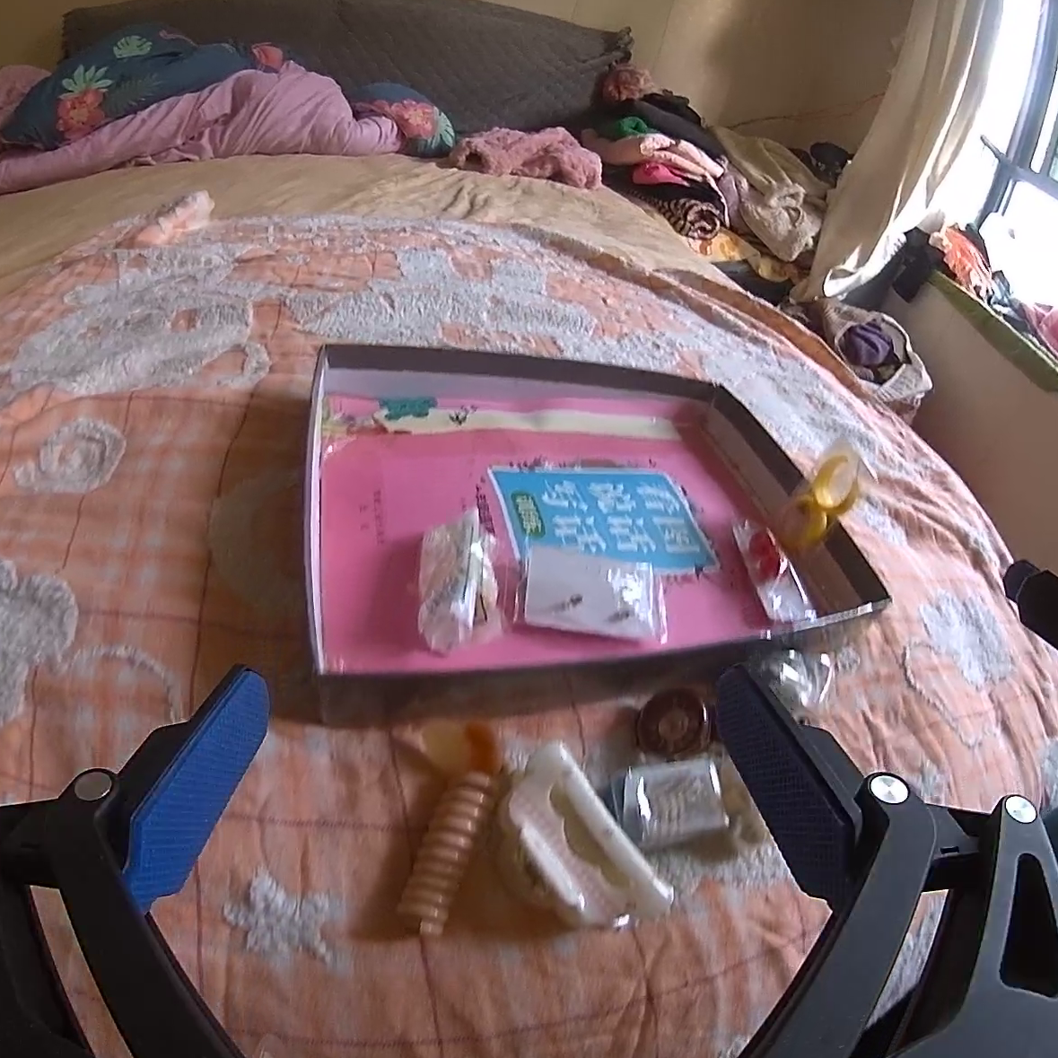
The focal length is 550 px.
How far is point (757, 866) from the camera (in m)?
0.180
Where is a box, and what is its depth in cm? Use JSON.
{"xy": [416, 436], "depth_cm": 32.6}
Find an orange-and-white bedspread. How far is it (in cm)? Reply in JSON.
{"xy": [67, 534], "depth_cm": 21.8}
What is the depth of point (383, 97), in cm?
113.8
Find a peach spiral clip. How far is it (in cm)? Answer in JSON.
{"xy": [467, 756], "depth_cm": 18.4}
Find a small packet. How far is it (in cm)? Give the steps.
Location: (456, 578)
Edges: (418, 585), (496, 577)
Apparent size = √((496 − 418)² + (585 − 577)²) = 78 px
Physical size ≈ 3.3 cm
Distance = focal length × physical size ÷ apparent size = 550 × 3.3 ÷ 78 = 23.3 cm
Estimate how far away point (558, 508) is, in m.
0.298
